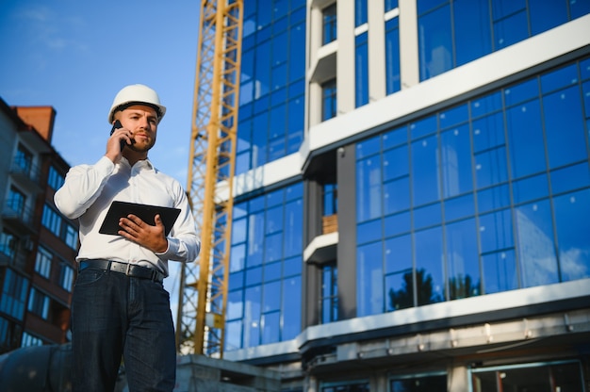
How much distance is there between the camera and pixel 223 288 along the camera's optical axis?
38.6 m

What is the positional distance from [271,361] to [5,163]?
20.4 metres

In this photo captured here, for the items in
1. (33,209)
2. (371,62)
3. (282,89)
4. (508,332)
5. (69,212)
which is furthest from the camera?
(33,209)

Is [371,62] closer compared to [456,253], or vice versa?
[456,253]

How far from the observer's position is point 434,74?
27656 millimetres

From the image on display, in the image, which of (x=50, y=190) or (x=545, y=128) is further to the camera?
(x=50, y=190)

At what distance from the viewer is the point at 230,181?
3978cm

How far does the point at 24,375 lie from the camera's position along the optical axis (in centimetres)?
864

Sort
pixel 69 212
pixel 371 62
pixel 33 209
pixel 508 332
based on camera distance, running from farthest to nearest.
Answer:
1. pixel 33 209
2. pixel 371 62
3. pixel 508 332
4. pixel 69 212

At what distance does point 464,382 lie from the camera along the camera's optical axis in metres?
25.7

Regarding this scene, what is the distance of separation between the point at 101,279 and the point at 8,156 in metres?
42.8

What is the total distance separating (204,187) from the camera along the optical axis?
41.2 m

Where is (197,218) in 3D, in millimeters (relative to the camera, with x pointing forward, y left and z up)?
(41625, 5348, -1214)

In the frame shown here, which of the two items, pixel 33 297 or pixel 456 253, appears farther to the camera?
pixel 33 297

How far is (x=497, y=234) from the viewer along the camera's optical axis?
2392 cm

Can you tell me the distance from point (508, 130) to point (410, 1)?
7.40 metres

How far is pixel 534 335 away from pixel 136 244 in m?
20.7

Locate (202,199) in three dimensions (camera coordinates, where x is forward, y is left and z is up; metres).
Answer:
(41.81, 5.11, -0.18)

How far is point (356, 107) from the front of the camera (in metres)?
30.4

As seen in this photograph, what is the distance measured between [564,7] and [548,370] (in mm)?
11643

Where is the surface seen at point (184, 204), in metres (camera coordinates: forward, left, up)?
(4.66, 0.68, -0.05)

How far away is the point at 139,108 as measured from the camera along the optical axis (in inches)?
174

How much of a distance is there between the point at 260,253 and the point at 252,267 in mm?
883
